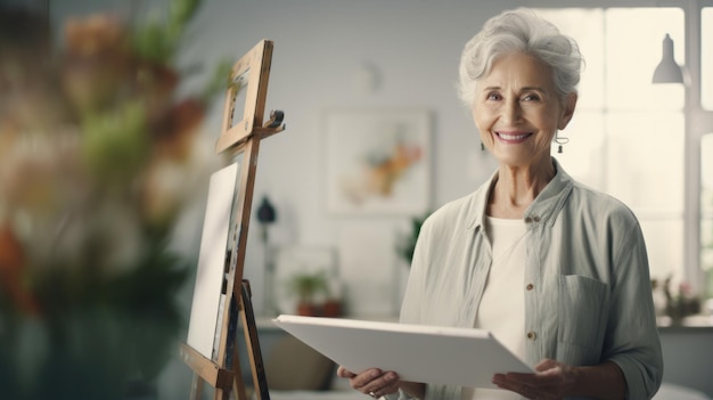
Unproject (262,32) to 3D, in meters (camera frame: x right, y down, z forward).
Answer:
(-0.62, -1.10, 4.91)

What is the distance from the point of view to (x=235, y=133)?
2094 mm

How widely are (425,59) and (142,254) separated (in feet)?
7.98

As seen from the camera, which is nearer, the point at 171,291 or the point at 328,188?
the point at 171,291

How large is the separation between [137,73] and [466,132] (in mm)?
2315

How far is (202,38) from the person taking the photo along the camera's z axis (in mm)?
4867

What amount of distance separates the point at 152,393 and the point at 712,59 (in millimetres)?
3975

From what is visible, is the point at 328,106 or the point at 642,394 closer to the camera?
the point at 642,394

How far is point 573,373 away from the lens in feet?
4.32

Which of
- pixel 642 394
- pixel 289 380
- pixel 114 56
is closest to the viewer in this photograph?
pixel 642 394

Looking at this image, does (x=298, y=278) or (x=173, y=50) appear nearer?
(x=173, y=50)

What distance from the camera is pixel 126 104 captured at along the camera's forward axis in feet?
10.2

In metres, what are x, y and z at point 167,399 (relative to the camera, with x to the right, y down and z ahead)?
(-0.84, 0.89, 3.35)

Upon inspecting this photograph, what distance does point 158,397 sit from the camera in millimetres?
3395

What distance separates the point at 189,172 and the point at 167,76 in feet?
1.65

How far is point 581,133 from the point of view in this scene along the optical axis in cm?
491

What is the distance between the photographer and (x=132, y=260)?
314 centimetres

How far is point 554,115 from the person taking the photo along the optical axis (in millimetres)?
1480

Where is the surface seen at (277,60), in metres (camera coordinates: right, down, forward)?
(-0.52, -0.91, 4.90)

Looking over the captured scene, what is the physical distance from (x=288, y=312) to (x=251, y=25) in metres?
1.88

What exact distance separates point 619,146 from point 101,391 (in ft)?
11.4

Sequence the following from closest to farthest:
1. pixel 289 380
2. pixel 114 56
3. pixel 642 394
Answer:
pixel 642 394 < pixel 114 56 < pixel 289 380

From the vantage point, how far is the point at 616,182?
15.9ft
